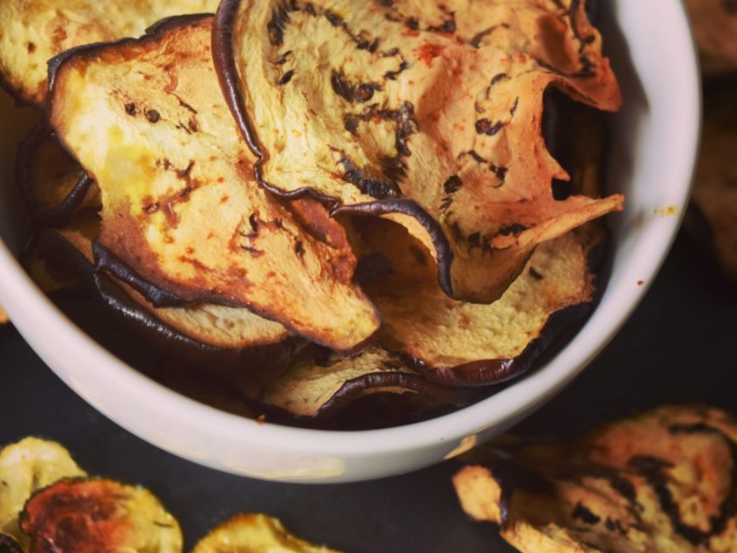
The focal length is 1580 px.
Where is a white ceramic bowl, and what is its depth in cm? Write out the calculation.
Position in the image: (412, 445)
Endpoints: (24, 336), (694, 60)
Apparent span = sqrt((694 - 24)**2 + (336 - 60)**2) = 725 px
Physical span ~ 13.0 cm
Depth = focal length * physical span / apparent span = 1580 * 13.0 / 725 = 28.3 cm
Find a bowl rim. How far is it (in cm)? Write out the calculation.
Position in the image: (303, 437)
Endpoints: (1, 297), (693, 161)
Apparent span = sqrt((693 - 1)**2 + (297 - 161)**2) = 705 px
Physical span ~ 12.0 cm
Depth = focal length * physical span / apparent span = 1580 * 12.0 / 705 = 26.9 cm
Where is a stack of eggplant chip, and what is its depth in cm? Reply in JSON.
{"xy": [303, 136], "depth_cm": 26.5}
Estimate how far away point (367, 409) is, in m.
0.28
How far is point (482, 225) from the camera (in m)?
0.28
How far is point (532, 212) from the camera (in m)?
0.28
